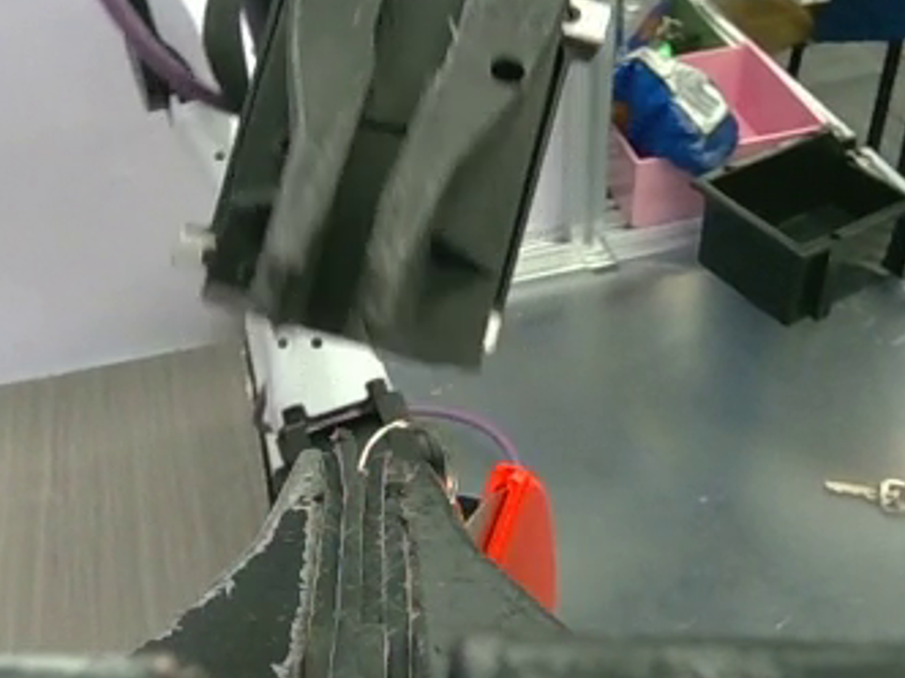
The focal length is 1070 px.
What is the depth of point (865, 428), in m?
0.724
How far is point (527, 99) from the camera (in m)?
0.240
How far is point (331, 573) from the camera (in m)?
0.098
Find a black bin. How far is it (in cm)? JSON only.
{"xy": [808, 202], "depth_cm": 88.4}
